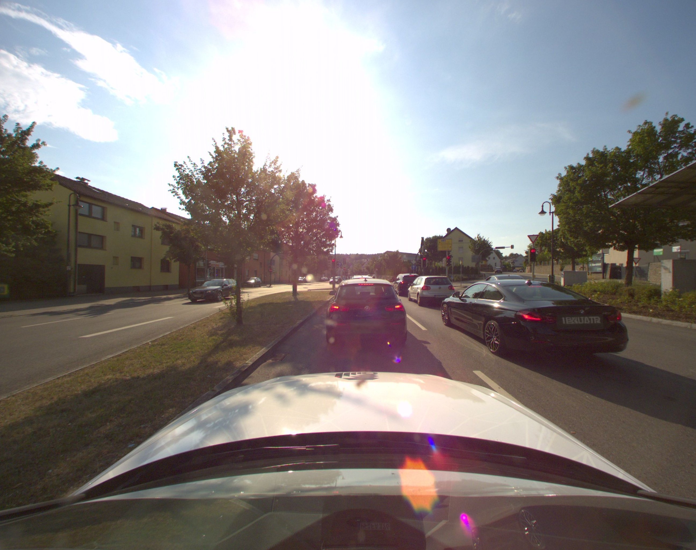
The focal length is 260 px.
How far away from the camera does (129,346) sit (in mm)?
5774

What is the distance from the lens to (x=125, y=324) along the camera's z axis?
8460 mm

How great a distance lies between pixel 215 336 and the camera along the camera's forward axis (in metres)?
6.02

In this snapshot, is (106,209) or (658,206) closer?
(658,206)

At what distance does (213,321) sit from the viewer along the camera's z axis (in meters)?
8.17

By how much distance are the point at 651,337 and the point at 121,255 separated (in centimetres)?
3028

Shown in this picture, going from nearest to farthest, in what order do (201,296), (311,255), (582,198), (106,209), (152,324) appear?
1. (152,324)
2. (582,198)
3. (201,296)
4. (311,255)
5. (106,209)

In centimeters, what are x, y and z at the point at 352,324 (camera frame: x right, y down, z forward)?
(0, 95, 495)

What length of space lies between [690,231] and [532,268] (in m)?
75.2

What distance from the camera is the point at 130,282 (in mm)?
22344

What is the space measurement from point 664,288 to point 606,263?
3607 centimetres

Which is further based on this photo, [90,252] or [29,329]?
[90,252]

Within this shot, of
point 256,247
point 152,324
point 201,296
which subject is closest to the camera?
point 256,247

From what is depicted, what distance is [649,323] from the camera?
24.8ft

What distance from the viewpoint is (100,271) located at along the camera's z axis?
19870mm

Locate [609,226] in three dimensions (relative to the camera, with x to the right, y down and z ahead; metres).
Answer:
(12.87, -2.34, 13.07)

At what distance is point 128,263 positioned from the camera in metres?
22.1

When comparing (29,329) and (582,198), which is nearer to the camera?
(29,329)

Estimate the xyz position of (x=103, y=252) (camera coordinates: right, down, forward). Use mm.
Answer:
(-18989, -1607, 19839)

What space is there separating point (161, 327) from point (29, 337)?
3.00 m

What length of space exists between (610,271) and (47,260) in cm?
5820

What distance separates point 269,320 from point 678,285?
1491 centimetres

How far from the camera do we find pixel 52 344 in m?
6.09
